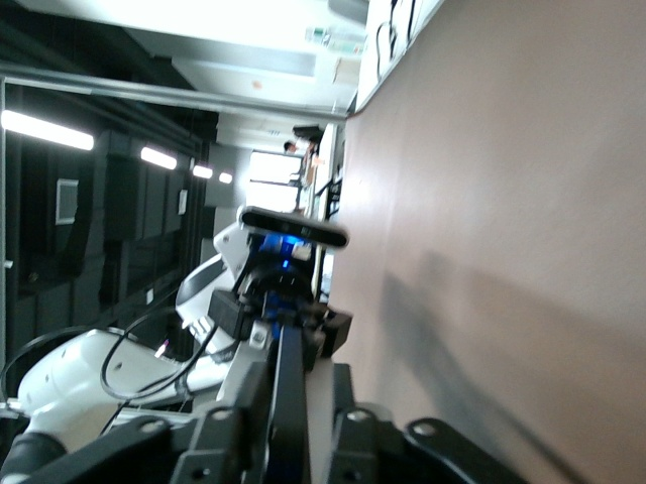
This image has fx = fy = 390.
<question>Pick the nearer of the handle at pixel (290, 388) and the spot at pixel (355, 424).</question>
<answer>The spot at pixel (355, 424) is closer to the camera.</answer>
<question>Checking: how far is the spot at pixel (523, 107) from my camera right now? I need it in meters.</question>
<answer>It's about 0.276 m away.</answer>
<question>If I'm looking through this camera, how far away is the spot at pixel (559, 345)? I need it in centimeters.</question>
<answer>Depth: 21.4 cm.</answer>
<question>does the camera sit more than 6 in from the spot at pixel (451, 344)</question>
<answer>yes</answer>
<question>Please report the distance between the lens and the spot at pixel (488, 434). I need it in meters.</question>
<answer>0.278 m or so.</answer>
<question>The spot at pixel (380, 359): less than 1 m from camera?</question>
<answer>yes</answer>
